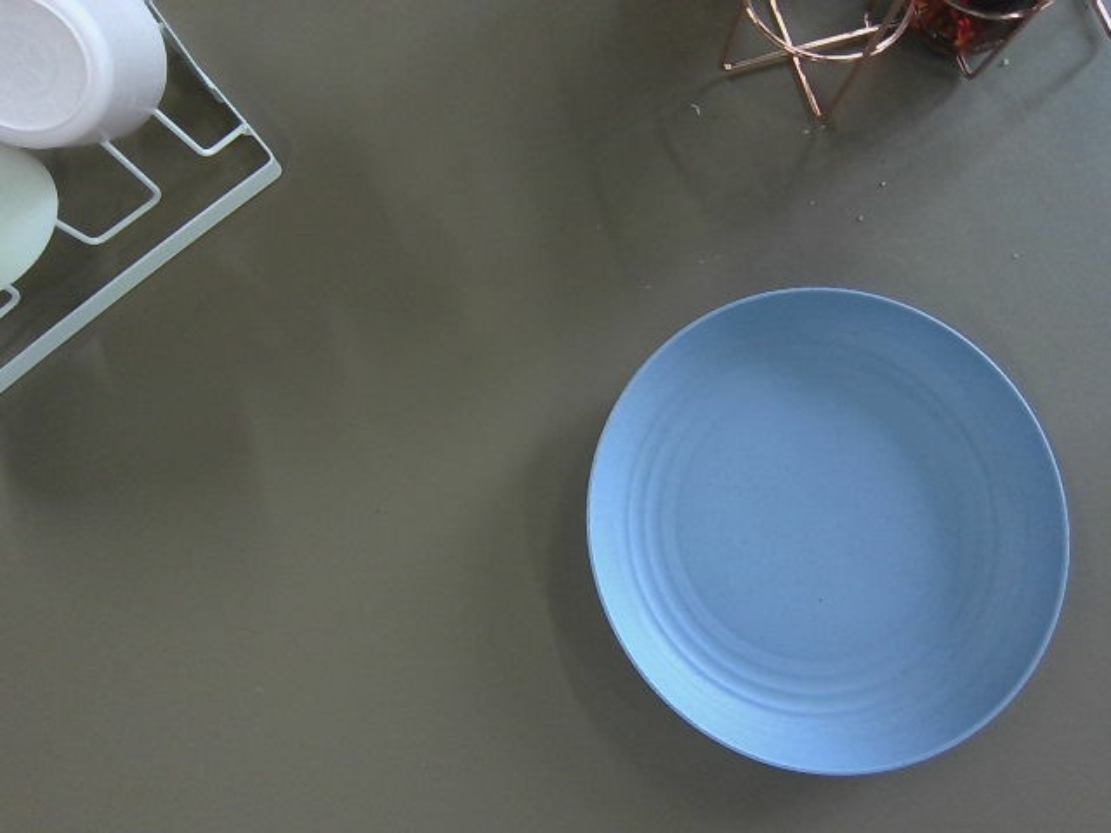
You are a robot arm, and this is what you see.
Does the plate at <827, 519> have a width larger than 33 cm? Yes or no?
No.
